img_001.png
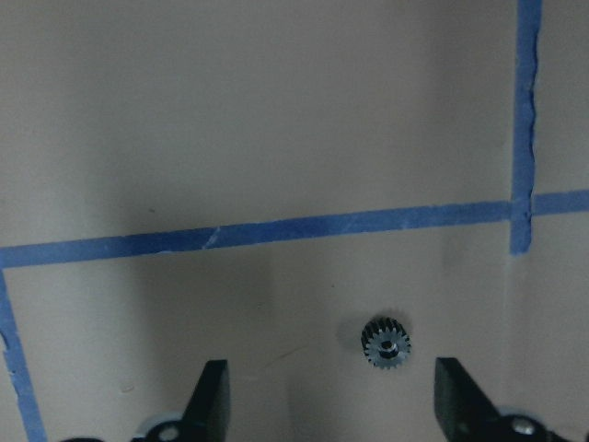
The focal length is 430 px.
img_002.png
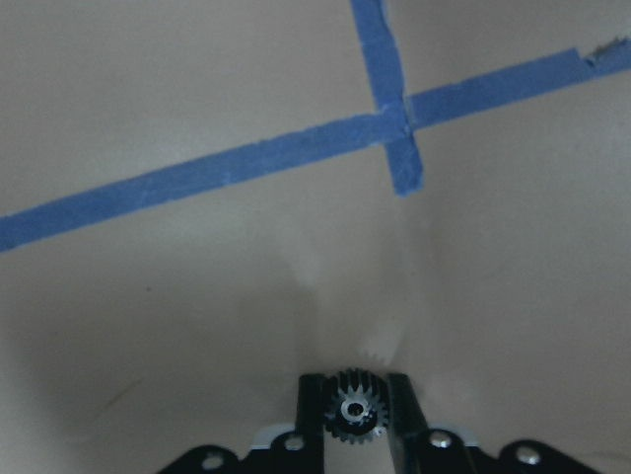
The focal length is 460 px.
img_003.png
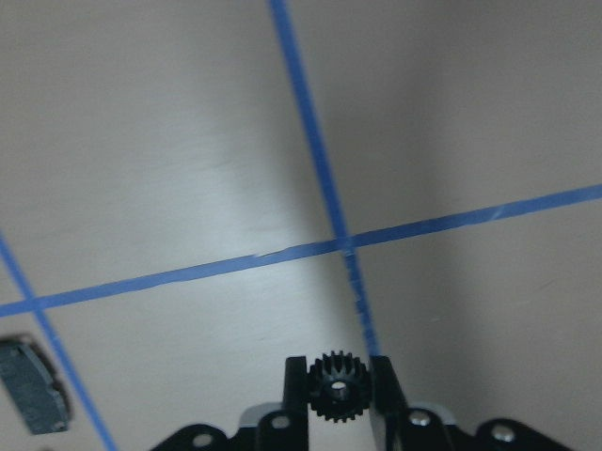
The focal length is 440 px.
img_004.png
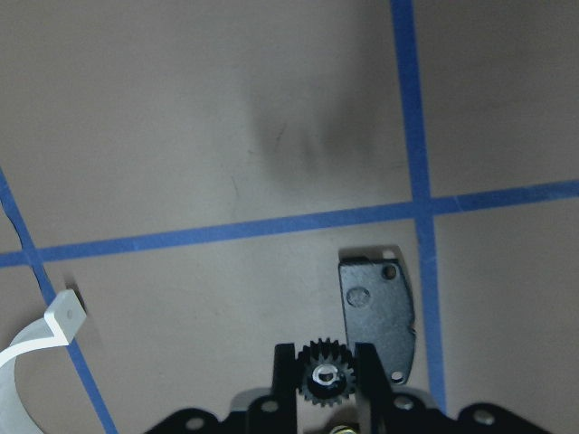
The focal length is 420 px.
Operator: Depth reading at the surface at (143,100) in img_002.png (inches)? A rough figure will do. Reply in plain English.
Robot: The photo places the surface at (143,100) in img_002.png at a depth of 5 inches.
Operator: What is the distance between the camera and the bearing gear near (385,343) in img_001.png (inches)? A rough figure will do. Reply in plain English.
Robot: Along the camera's viewing axis, the bearing gear near (385,343) in img_001.png is 8 inches out.
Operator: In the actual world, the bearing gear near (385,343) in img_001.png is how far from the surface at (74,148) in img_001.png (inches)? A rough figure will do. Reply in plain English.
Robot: The surface at (74,148) in img_001.png lies at a distance from the bearing gear near (385,343) in img_001.png of about 6 inches.
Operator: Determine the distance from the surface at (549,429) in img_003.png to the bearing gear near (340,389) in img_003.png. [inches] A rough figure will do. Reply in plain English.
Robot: A string stretched from the surface at (549,429) in img_003.png to the bearing gear near (340,389) in img_003.png would measure 12 inches.
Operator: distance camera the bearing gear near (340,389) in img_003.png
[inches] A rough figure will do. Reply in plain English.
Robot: The bearing gear near (340,389) in img_003.png has a depth from the camera of 5 inches.
